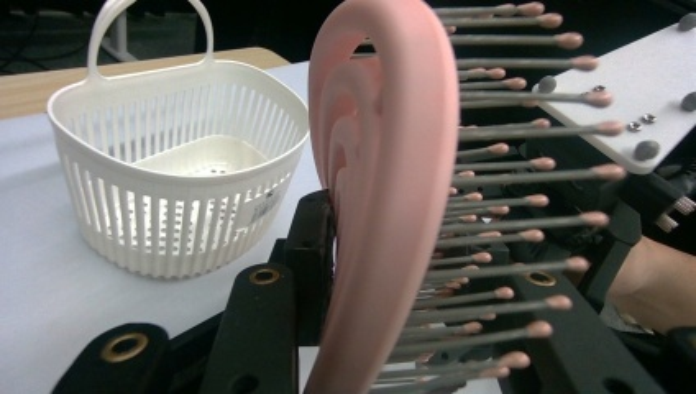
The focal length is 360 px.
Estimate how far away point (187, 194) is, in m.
0.190
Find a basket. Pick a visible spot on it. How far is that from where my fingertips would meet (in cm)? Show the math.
Where the fingertips would meet: pixel (378, 220), depth: about 11.4 cm
Basket: pixel (183, 137), depth: about 29.5 cm
Ahead = object depth - fingertip depth = 29.5 - 11.4 = 18.1 cm
Right of the fingertips: about -14.7 cm
Down from the fingertips: about -5.7 cm
Total distance = sqrt(ahead^2 + right^2 + down^2) = sqrt(18.1^2 + (-14.7)^2 + (-5.7)^2) = 24.0 cm
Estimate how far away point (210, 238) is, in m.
0.228
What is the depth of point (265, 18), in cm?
140.7
